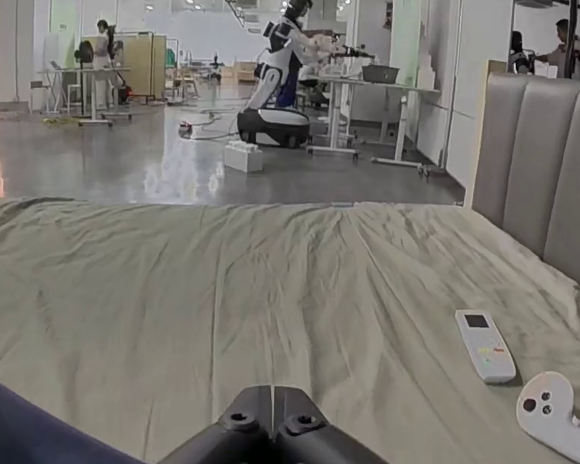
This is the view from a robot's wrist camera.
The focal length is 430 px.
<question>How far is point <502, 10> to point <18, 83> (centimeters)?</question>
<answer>Roughly 684.3 cm.</answer>
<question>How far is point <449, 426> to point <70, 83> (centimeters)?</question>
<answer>Roughly 697.9 cm.</answer>
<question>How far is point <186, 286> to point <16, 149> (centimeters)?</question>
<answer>Roughly 427.8 cm.</answer>
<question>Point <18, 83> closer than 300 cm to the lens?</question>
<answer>No.</answer>
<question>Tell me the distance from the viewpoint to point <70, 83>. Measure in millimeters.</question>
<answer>Roughly 5832 mm.</answer>
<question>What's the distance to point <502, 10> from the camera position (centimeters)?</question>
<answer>Roughly 220.8 cm.</answer>
